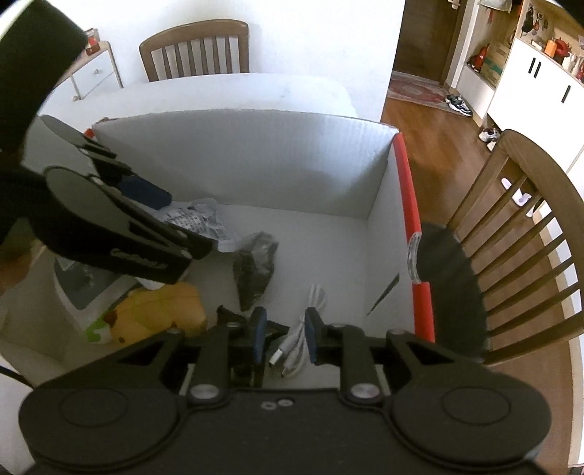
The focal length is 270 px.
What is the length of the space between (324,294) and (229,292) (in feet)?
0.259

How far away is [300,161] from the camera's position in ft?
0.705

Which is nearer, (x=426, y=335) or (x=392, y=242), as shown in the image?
(x=426, y=335)

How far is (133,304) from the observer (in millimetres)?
171

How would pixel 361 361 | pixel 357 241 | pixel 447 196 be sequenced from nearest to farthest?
pixel 361 361 → pixel 357 241 → pixel 447 196

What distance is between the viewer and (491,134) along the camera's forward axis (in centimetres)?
158.8

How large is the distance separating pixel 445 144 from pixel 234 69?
1.518 m

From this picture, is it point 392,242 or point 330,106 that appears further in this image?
point 330,106

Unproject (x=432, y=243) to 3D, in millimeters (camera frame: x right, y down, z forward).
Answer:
(380, -16, 634)

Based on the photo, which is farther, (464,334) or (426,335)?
(464,334)

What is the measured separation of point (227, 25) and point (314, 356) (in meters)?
1.148

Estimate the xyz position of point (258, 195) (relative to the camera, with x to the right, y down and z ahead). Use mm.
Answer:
(-26, -52, 256)

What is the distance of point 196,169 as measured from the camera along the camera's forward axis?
0.235 meters

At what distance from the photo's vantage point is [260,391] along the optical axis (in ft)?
0.189

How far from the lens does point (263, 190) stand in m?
0.250

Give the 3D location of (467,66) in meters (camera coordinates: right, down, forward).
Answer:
(1.745, -1.767, 1.724)

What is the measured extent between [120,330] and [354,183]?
0.719 ft

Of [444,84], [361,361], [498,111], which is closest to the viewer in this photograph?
[361,361]

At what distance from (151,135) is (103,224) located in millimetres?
155

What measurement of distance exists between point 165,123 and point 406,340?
22.6 cm

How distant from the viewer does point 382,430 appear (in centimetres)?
4.3

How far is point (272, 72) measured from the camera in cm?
100.4

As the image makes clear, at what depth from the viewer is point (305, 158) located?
211mm
